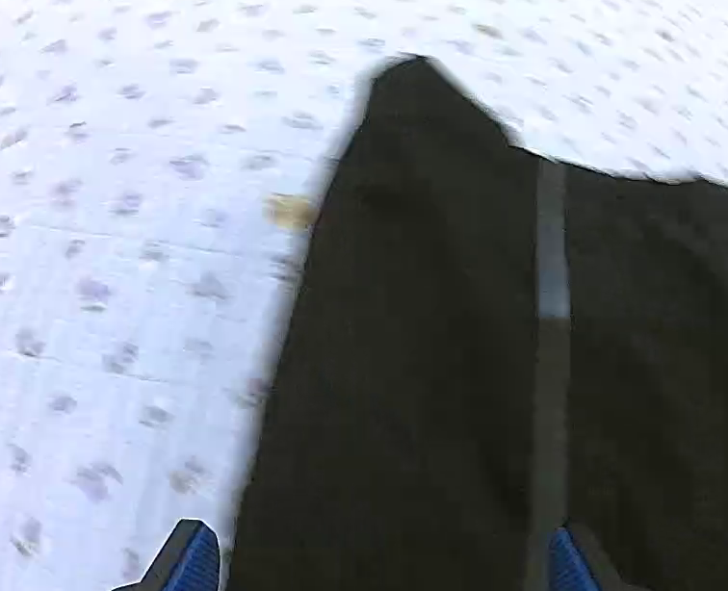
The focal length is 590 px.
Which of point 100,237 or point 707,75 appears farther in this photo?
point 707,75

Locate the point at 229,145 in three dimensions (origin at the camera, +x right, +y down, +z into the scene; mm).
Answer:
(-70, -79, 301)

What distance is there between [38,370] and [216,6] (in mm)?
274

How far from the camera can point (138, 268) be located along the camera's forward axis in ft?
0.839

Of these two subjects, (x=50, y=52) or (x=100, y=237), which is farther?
(x=50, y=52)

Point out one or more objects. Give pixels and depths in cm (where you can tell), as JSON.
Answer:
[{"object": "black garment", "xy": [642, 447]}, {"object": "bed sheet", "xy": [35, 218], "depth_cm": 26.2}]

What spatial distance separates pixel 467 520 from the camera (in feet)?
0.648

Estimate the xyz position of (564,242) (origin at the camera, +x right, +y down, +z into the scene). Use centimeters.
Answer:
(9.3, -2.6, 26.6)

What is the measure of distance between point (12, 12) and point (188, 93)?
191 mm

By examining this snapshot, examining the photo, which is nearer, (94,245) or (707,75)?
(94,245)

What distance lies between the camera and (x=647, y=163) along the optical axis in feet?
1.162

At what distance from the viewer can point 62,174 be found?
10.93 inches

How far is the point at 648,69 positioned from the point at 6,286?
0.465 meters

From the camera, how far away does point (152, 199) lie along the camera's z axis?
277mm

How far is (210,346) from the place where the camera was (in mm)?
241

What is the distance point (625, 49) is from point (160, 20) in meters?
0.355

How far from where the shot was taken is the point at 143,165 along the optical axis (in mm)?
287

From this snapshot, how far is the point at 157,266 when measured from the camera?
10.14 inches
